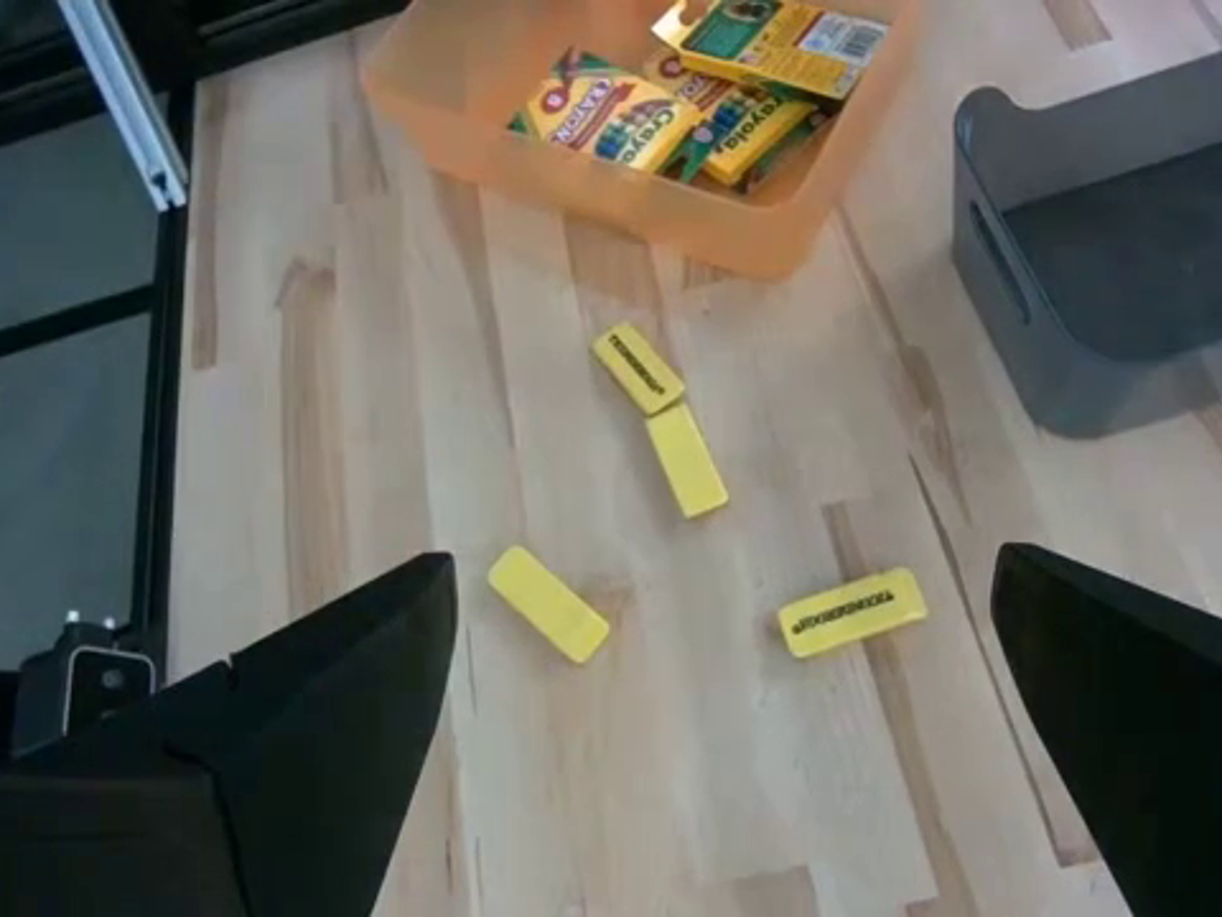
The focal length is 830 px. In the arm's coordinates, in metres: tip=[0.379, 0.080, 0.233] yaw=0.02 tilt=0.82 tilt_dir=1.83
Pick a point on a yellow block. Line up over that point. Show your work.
Yellow block: pixel (576, 627)
Going straight down, the gripper lands at: (846, 757)
Gap right in the picture ≈ -0.108 m
Gap up in the picture ≈ 0.053 m
Picture right, in the arm's axes = (cos(yaw), sin(yaw)) = (cos(0.02), sin(0.02)) = (1.000, 0.020)
Picture up, in the arm's axes = (-sin(yaw), cos(yaw)) = (-0.020, 1.000)
Move = gap right × picture right + gap up × picture up = -0.108 × (1.000, 0.020) + 0.053 × (-0.020, 1.000) = (-0.109, 0.051) m
Target = tip + move = (0.379, 0.080) + (-0.109, 0.051) = (0.270, 0.131) m
Length of the move = √((-0.109)² + 0.051²) = 0.120 m
Already lined up (within 0.02 m)? 0.120 ≥ 0.02, so no
